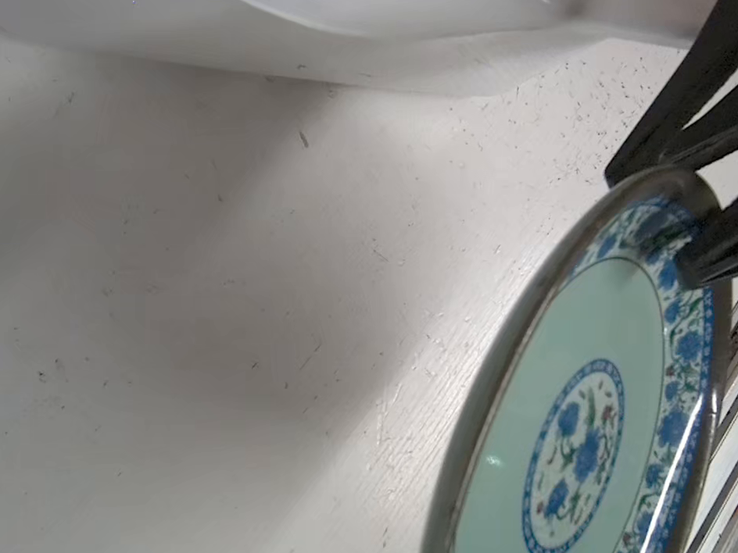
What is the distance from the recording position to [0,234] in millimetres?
249

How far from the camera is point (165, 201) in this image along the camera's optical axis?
266 millimetres

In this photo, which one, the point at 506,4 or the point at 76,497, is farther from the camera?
the point at 76,497

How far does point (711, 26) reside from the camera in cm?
12.1

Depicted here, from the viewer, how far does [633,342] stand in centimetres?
14.8

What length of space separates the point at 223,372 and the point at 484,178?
17.6 centimetres

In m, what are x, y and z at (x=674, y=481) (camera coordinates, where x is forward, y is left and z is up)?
(0.174, -0.108, -0.068)

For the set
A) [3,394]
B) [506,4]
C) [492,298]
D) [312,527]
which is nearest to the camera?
[506,4]

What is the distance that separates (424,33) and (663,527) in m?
0.178

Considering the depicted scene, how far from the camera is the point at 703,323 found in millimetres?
162

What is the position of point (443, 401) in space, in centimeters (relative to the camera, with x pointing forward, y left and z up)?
(29.6, -4.4, -6.7)

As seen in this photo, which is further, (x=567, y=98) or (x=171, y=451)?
(x=567, y=98)

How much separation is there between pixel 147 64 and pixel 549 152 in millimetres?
225

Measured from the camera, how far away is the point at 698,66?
12.2 cm

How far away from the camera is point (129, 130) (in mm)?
264

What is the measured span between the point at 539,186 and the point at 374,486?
192 millimetres

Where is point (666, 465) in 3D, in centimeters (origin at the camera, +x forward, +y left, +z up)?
(17.4, -10.5, -6.2)

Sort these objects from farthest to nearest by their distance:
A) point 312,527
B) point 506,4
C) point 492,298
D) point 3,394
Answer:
point 492,298
point 312,527
point 3,394
point 506,4

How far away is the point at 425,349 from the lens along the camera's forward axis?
0.295 m

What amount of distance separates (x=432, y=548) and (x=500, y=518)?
39 millimetres

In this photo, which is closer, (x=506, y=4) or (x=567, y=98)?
(x=506, y=4)

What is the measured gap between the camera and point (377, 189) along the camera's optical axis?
11.54 inches

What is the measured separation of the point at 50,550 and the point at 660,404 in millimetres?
264
